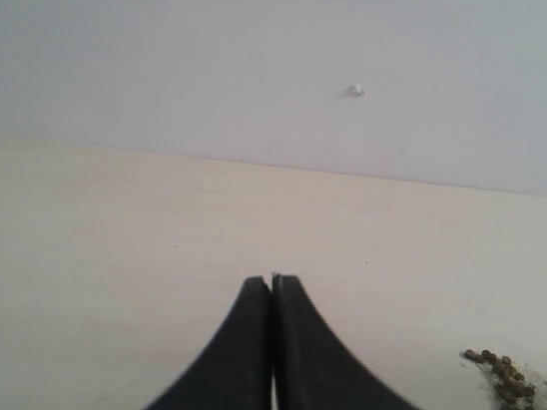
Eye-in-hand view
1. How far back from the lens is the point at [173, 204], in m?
Roughly 0.598 metres from the viewpoint.
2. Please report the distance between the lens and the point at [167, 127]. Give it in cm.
The point at [167, 127] sits about 69.0 centimetres away.
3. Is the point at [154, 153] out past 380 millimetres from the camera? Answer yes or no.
yes
